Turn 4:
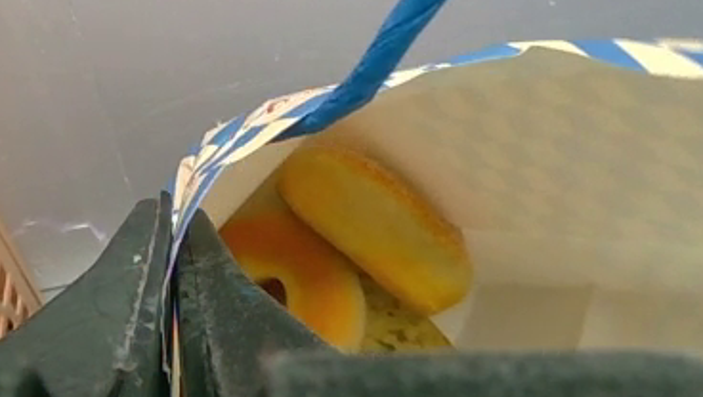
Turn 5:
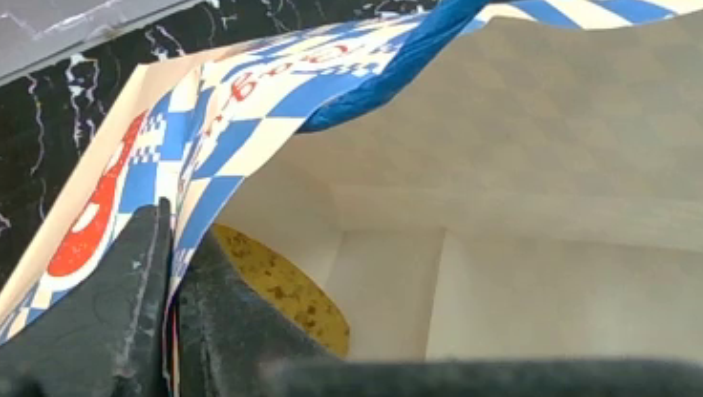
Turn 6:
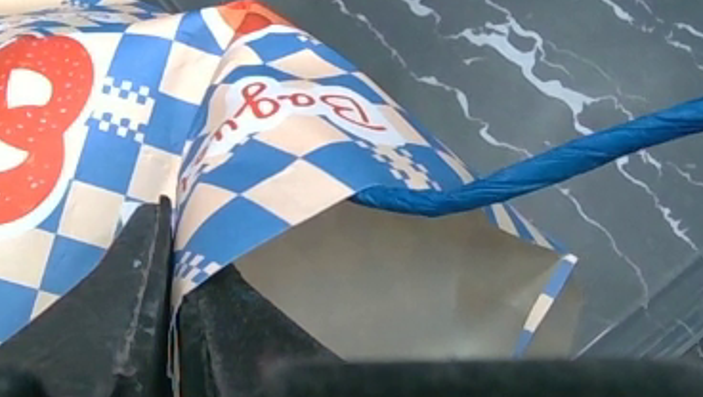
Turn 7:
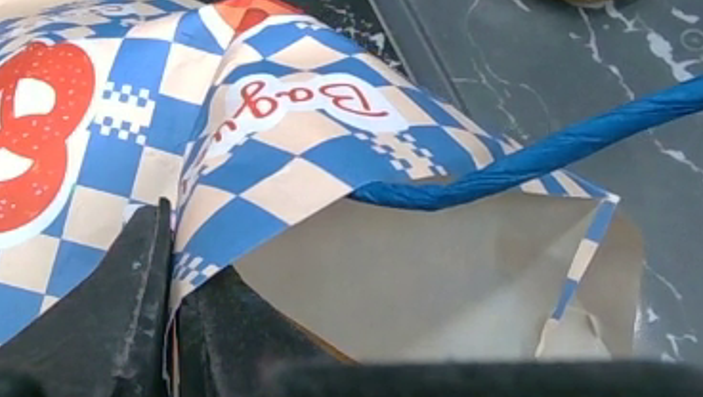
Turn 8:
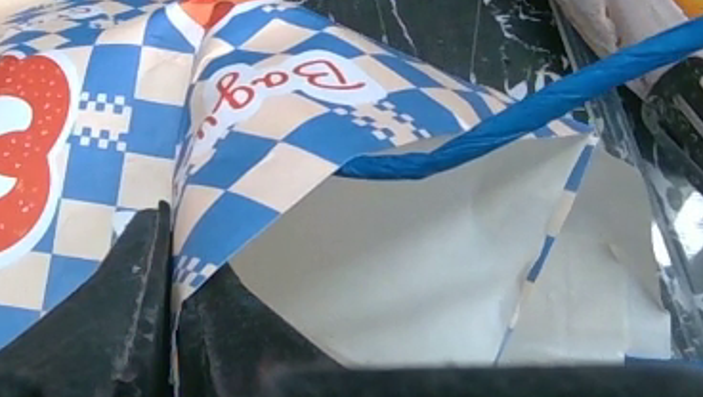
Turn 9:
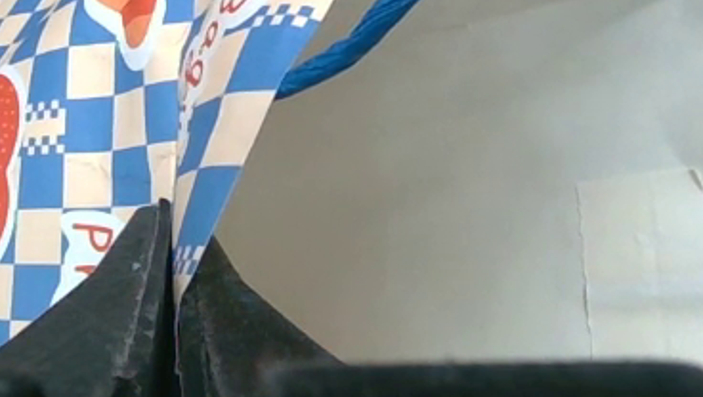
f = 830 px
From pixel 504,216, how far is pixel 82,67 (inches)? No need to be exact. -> about 9 inches
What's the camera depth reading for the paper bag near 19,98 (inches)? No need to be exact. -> about 7 inches
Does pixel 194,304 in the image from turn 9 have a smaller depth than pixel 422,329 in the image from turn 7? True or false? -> true
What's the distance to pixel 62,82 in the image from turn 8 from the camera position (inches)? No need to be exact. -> about 6 inches
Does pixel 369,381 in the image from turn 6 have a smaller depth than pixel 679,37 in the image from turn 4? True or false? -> true
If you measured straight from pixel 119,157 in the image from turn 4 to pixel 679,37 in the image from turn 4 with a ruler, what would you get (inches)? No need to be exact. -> about 13 inches
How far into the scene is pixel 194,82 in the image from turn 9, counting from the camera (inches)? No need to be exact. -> about 5 inches
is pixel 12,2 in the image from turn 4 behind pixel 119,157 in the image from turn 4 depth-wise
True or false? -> false
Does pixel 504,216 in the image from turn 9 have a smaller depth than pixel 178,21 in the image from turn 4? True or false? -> true
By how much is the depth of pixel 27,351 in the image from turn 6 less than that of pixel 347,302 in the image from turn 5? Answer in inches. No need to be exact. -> 13 inches
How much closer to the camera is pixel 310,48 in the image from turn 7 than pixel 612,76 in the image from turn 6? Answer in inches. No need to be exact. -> 9 inches
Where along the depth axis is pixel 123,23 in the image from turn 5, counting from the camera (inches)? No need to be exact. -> about 22 inches
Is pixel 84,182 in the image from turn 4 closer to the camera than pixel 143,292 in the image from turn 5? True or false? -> false
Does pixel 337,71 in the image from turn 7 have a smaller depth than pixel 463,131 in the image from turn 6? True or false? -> true
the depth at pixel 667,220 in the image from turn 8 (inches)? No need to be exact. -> about 14 inches
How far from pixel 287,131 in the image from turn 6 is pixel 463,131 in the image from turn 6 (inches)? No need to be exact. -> about 10 inches
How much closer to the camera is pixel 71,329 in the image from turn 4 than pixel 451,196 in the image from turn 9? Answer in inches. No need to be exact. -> 11 inches
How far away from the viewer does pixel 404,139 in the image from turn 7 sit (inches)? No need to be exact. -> about 5 inches
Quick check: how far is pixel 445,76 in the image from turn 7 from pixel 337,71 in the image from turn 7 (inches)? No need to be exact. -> about 10 inches
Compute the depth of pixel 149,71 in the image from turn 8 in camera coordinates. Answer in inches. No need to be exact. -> about 6 inches
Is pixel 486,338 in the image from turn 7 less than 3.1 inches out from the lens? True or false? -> false
